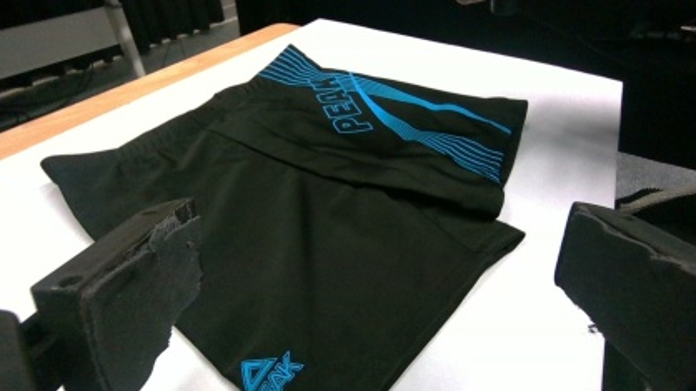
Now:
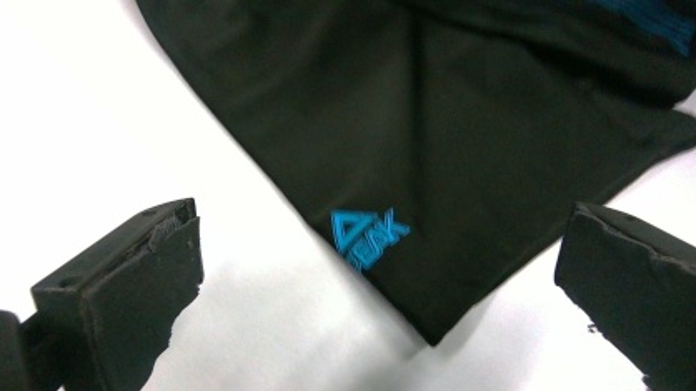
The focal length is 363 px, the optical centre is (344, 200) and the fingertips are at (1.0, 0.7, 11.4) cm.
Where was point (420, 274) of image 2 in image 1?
out of view
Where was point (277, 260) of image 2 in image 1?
out of view
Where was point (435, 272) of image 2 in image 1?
out of view
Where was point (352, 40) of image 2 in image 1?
[251, 204]
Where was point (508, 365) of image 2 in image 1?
out of view
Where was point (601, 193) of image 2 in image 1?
[451, 301]
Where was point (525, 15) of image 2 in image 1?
[381, 167]
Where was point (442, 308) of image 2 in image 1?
out of view
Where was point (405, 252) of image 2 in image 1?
[300, 385]
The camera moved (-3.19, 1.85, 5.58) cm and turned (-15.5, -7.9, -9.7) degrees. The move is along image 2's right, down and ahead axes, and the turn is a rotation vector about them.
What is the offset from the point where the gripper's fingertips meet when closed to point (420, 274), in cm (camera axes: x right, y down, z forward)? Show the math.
Match in image 1: out of view, so can't triangulate
Depth by eye ≈ 14.3 cm
Right of the camera = (x - centre x) * depth / focal length = (420 - 344) * 14.3 / 363 = 3.0 cm
Down from the camera = (y - centre y) * depth / focal length = (274 - 200) * 14.3 / 363 = 2.9 cm
From the fingertips = (right, down, depth) - fingertips = (3.0, 2.9, 14.3) - (1.0, 0.7, 11.4) = (2.0, 2.2, 2.9) cm
Between the fingers? no
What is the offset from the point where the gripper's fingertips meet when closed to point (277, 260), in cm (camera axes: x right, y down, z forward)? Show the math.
Match in image 1: out of view, so can't triangulate
Depth by eye ≈ 15.7 cm
Right of the camera = (x - centre x) * depth / focal length = (277 - 344) * 15.7 / 363 = -2.9 cm
Down from the camera = (y - centre y) * depth / focal length = (260 - 200) * 15.7 / 363 = 2.6 cm
From the fingertips = (right, down, depth) - fingertips = (-2.9, 2.6, 15.7) - (1.0, 0.7, 11.4) = (-3.9, 1.9, 4.3) cm
Between the fingers? no
